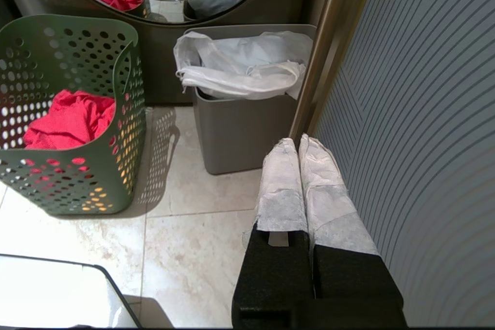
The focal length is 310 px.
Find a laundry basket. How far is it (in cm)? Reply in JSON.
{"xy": [55, 52], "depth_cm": 75.1}
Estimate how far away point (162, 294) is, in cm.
67.5
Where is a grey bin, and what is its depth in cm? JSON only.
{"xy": [243, 125], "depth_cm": 71.5}
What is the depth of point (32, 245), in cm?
69.3
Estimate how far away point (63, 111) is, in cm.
67.6
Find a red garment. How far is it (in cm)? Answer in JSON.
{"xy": [74, 123], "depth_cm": 65.1}
